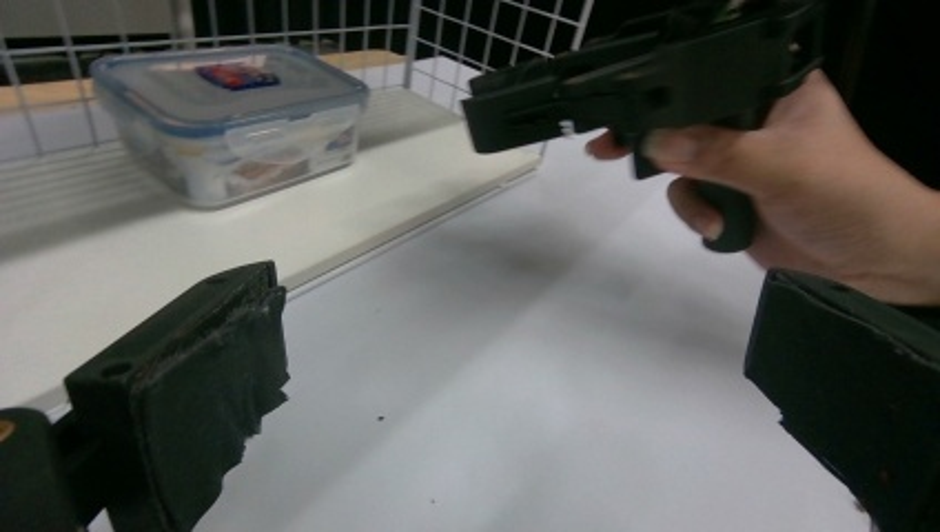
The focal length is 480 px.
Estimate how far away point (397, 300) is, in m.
0.249
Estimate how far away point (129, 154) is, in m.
0.262
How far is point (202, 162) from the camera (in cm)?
22.6
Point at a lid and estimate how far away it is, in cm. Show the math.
Pixel: (205, 91)
Edge pixels: (118, 98), (361, 82)
Span in the image = √((361 − 118)² + (98 − 82)²) = 244 px
True span ≈ 12.5 cm
Depth = focal length × true span / span in the image = 480 × 12.5 / 244 = 24.6 cm
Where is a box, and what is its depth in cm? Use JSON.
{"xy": [236, 116], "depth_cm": 22.7}
